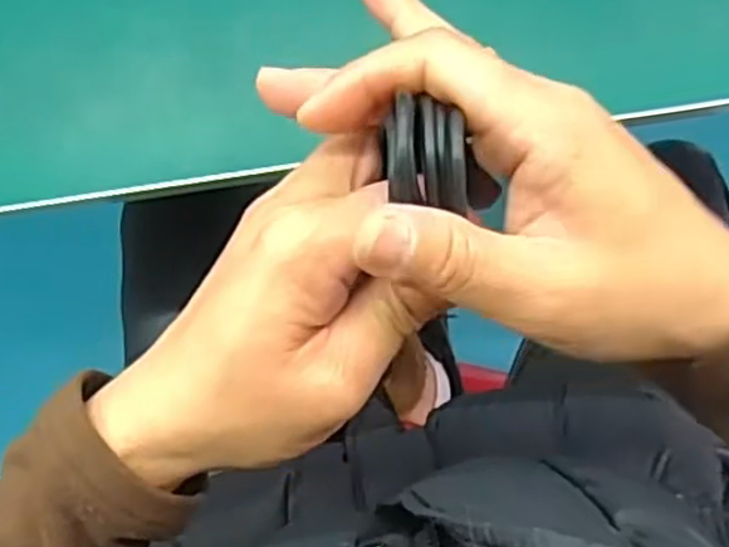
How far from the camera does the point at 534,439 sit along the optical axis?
0.431 meters

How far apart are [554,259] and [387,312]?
49mm

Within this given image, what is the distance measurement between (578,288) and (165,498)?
0.436 feet

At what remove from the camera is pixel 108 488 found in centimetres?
24.3

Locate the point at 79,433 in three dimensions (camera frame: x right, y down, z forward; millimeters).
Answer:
(-83, 46, 247)

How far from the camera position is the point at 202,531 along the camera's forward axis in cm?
40.1

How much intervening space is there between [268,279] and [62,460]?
0.080 meters

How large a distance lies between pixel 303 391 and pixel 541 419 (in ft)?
0.767

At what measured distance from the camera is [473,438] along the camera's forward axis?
0.435 meters

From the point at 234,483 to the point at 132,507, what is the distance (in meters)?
0.170

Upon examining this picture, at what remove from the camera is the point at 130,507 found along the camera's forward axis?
24.6 centimetres

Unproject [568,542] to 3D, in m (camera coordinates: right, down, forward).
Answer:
(0.045, 0.060, 0.194)

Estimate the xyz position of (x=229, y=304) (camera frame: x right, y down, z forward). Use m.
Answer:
(-0.038, 0.009, 0.236)

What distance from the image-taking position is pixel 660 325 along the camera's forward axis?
0.230m

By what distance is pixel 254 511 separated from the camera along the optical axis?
405mm

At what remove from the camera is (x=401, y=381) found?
732 mm

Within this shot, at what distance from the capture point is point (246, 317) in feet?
0.766
